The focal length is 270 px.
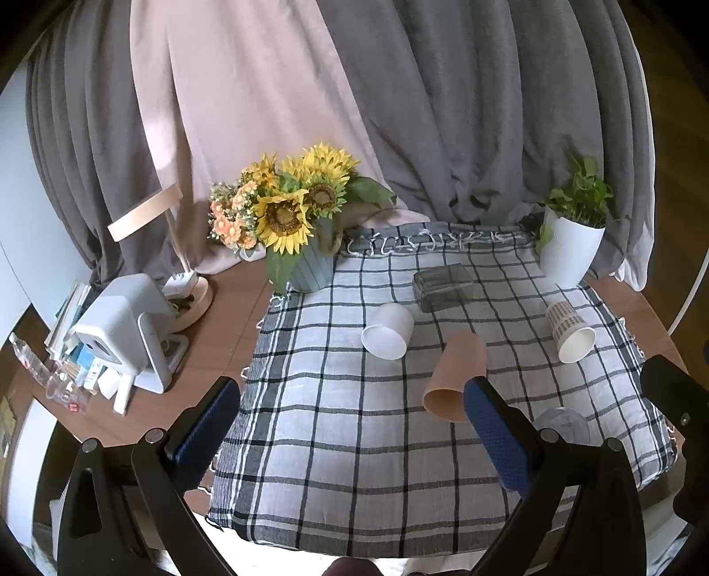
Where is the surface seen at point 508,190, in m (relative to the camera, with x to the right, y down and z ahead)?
(0.337, -0.237, 0.477)

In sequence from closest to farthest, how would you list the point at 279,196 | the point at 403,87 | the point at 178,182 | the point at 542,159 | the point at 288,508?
the point at 288,508
the point at 279,196
the point at 403,87
the point at 542,159
the point at 178,182

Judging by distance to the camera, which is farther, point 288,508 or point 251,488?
point 251,488

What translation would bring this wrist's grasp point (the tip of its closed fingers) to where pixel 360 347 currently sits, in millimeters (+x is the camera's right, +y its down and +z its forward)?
(14, 38, 298)

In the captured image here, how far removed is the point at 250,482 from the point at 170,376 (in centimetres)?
25.9

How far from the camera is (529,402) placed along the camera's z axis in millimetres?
300

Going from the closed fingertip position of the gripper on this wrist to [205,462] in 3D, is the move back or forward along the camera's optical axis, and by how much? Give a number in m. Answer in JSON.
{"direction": "back", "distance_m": 0.060}

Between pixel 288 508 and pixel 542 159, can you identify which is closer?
pixel 288 508

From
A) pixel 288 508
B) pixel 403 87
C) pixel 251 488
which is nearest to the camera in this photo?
pixel 288 508

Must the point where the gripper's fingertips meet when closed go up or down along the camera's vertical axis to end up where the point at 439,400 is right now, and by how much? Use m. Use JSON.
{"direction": "down", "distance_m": 0.092}

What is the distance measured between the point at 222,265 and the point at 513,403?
2.412 feet

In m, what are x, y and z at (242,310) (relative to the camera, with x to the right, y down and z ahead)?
(-0.234, 0.020, 0.551)

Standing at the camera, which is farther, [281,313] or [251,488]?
[281,313]

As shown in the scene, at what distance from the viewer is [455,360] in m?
0.31

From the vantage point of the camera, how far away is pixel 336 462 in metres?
0.29

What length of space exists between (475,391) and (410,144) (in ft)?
1.70

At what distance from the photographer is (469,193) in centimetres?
54.1

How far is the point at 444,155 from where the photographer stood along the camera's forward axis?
0.48 metres

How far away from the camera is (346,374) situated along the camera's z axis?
0.39 m

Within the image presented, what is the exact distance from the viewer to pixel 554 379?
314mm

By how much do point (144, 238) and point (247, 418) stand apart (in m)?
0.67

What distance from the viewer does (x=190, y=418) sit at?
7.3 cm

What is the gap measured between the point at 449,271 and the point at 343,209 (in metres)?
0.28

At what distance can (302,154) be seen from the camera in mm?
510

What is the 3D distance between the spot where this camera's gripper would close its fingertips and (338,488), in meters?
0.23

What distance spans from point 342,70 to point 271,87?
6.09 inches

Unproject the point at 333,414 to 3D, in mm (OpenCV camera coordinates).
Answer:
(-24, 153, 346)
